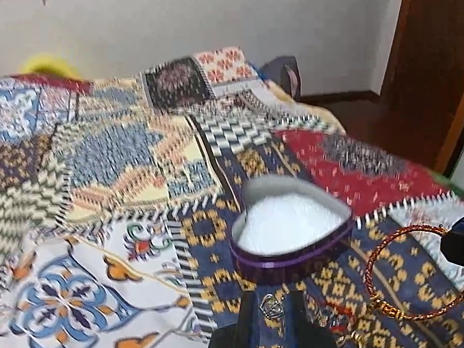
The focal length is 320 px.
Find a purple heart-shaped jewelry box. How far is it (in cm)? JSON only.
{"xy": [292, 264], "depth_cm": 23.2}
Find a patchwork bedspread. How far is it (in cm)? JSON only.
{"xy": [92, 203], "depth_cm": 29.4}
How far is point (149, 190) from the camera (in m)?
0.314
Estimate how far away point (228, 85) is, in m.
0.704
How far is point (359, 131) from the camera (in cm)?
182.4
